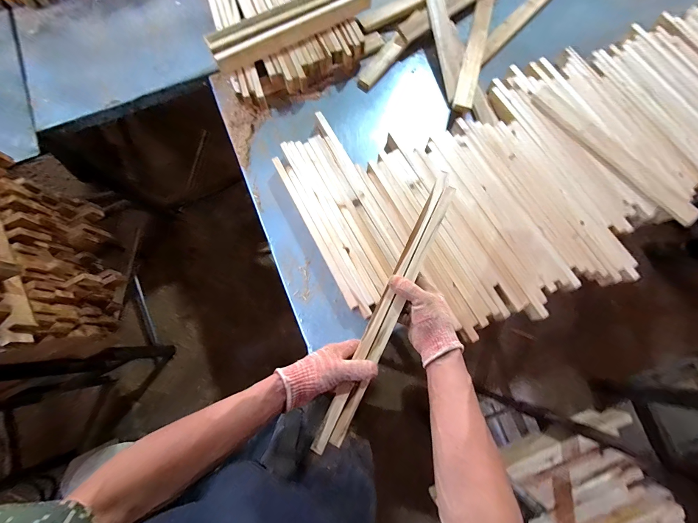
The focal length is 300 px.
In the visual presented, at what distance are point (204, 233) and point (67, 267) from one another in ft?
2.243

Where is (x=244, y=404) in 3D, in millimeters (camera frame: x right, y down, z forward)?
(-139, 189, 393)

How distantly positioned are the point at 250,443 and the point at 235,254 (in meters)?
0.986

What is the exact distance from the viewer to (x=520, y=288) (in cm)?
69.6

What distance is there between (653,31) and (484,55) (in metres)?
0.518

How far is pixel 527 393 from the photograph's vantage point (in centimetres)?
128.6

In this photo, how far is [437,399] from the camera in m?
0.404

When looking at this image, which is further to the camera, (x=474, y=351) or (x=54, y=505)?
(x=474, y=351)

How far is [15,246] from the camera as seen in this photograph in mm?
706

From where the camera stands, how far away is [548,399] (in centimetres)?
141.6

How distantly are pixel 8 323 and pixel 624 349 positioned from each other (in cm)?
237.4

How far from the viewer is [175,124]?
1.457 meters

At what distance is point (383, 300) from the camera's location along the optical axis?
48.8 centimetres

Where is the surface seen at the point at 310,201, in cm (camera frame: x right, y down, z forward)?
(-10.0, -15.3, 76.5)

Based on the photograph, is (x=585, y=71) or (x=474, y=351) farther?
(x=474, y=351)

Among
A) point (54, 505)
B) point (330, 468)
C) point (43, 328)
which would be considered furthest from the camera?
point (43, 328)

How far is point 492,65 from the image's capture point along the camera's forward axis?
0.905 metres

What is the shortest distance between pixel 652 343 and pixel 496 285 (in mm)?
1456

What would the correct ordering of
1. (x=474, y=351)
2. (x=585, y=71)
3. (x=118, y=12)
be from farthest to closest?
(x=474, y=351) → (x=118, y=12) → (x=585, y=71)

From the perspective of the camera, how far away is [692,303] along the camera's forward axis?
1.426 m

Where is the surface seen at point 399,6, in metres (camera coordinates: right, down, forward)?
(0.157, -0.793, 0.923)

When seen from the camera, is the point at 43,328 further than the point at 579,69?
No

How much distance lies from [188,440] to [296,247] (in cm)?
50.0
